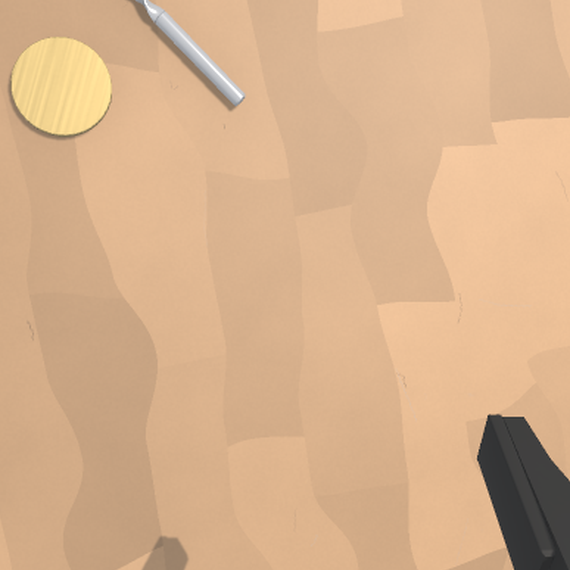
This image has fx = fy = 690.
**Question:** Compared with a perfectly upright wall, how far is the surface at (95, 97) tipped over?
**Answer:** 90°

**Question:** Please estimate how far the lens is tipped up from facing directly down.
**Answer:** 11°

